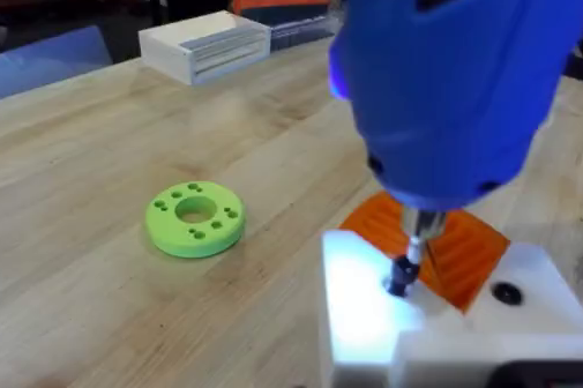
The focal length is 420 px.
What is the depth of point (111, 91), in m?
0.591
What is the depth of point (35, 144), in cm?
47.5
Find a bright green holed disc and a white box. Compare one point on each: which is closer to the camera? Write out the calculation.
Bright green holed disc: at (194, 217), depth ≈ 40.2 cm
White box: at (206, 43), depth ≈ 64.1 cm
Depths: 40.2 < 64.1
Answer: bright green holed disc
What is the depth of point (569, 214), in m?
0.468
